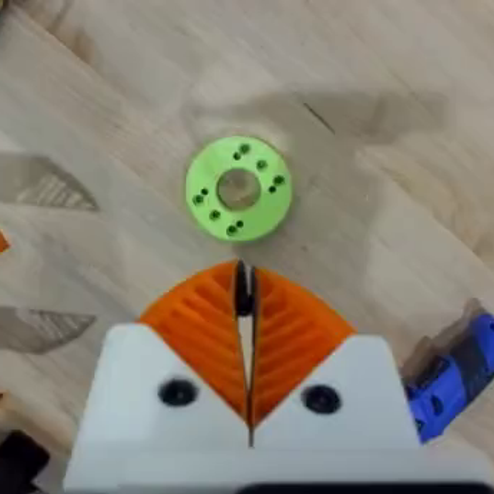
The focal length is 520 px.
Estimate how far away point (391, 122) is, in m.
0.448
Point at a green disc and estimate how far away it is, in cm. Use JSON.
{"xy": [239, 179], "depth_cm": 45.7}
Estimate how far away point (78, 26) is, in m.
0.428
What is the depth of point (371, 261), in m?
0.479
